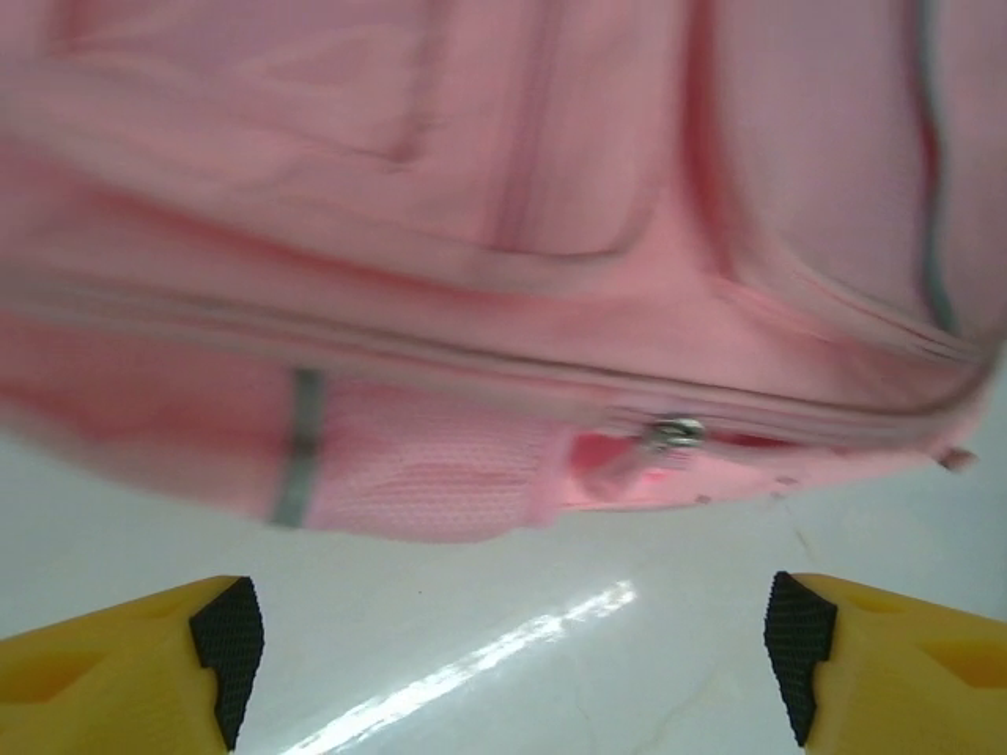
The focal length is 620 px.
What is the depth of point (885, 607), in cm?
7.7
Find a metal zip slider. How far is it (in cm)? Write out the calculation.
Location: (663, 447)
Endpoints: (584, 487), (704, 427)
Size in the image = sqrt((704 - 584)^2 + (487 - 427)^2) = 134 px
Actual size ≈ 4.1 cm
Depth = focal length * actual size / size in the image = 620 * 4.1 / 134 = 19.0 cm
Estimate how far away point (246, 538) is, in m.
0.215
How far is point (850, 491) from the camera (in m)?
0.335
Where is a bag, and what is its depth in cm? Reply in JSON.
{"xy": [397, 268], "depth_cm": 13.8}
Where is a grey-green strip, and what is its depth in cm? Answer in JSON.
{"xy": [288, 515], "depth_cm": 16.2}
